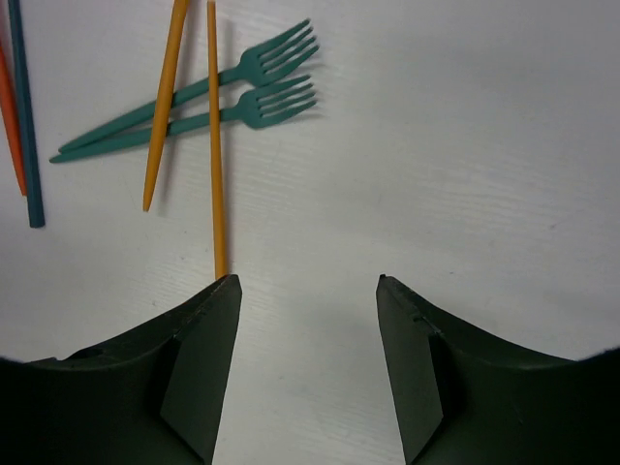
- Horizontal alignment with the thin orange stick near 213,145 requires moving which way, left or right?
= left
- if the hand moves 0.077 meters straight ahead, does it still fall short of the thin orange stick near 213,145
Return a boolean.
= True
